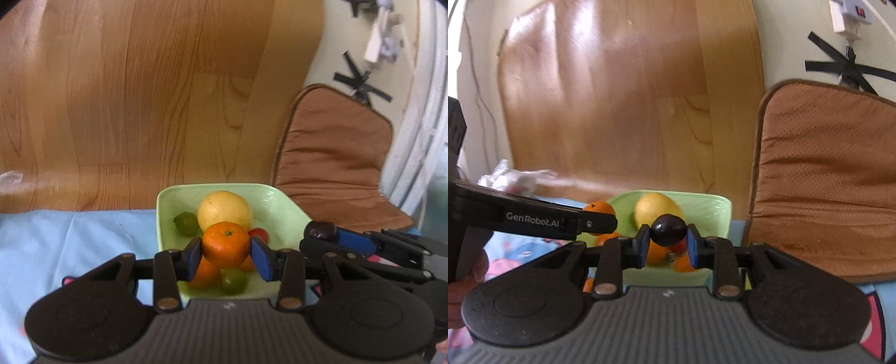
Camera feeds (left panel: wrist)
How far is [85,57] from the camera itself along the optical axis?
0.179 metres

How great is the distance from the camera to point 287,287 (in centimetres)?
6.9

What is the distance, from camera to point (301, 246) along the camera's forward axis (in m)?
0.165

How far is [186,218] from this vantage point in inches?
9.96

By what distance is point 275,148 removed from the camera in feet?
1.194

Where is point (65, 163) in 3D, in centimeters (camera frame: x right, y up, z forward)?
(-26.4, 4.7, 25.9)

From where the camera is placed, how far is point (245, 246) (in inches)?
5.84

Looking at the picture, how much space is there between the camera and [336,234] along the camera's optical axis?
16.6 centimetres

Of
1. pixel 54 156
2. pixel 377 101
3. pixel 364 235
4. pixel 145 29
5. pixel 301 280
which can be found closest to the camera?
pixel 301 280

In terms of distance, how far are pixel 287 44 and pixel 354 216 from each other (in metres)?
0.322

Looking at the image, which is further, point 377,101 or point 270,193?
point 377,101

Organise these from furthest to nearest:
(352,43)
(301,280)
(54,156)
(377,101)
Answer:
(377,101)
(352,43)
(54,156)
(301,280)

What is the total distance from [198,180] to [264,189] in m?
0.117

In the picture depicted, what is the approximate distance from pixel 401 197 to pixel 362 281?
637mm

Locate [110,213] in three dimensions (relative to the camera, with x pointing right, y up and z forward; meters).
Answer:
(-0.172, -0.031, 0.267)

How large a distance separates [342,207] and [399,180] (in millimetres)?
342

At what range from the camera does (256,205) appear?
0.307 m

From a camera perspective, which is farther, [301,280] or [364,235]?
[364,235]

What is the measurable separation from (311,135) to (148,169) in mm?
289

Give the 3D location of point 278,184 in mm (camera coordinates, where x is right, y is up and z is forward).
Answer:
(91, 13, 378)

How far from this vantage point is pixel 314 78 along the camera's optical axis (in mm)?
302

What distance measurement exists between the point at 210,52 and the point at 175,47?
0.154 ft

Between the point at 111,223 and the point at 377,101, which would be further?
the point at 377,101
